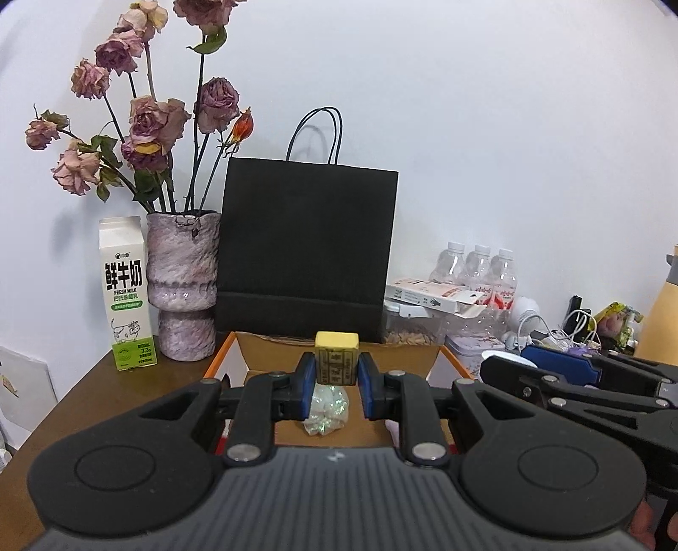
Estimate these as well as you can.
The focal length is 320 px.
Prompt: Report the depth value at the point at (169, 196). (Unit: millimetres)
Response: Approximately 392 millimetres.

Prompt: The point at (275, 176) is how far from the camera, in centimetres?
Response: 43.0 centimetres or so.

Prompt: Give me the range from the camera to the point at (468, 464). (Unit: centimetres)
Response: 5.2 centimetres from the camera.

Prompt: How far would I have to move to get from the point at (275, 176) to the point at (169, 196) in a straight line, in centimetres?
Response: Roughly 15.7 centimetres.

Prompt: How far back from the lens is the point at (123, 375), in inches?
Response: Roughly 15.4 inches from the viewpoint.

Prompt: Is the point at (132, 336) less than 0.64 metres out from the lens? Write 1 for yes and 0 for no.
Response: 1

